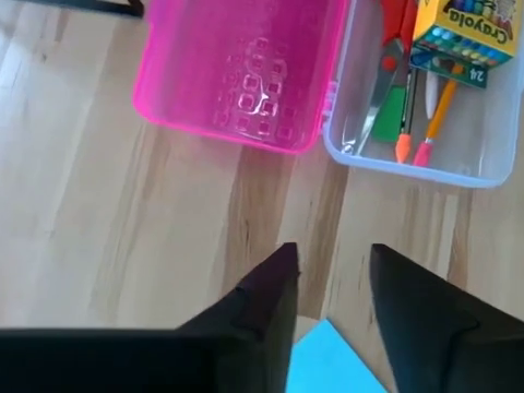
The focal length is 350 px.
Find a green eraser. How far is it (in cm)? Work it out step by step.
Position in the image: (386, 123)
Edges: (382, 140), (400, 87)
Span in the image = √((400 - 382)² + (140 - 87)²) = 56 px
True span ≈ 4.6 cm
Depth = focal length · true span / span in the image = 350 · 4.6 / 56 = 28.7 cm
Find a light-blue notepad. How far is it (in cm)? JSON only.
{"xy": [329, 369], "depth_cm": 25.5}
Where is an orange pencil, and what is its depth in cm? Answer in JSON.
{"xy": [423, 154], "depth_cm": 27.3}
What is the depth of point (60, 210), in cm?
28.2
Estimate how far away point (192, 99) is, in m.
0.290
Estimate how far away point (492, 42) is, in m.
0.253
